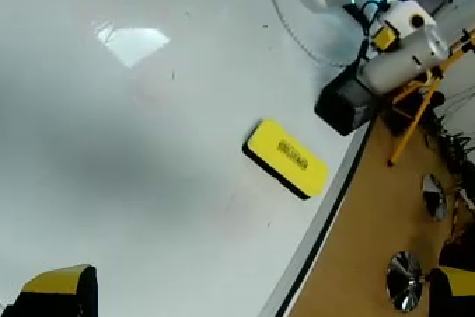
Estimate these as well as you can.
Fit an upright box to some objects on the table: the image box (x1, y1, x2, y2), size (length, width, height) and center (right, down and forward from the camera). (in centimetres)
- yellow whiteboard eraser: [244, 119, 328, 199]; [11.1, 5.3, 2.7]; [6.0, 0.7, 36.5] cm

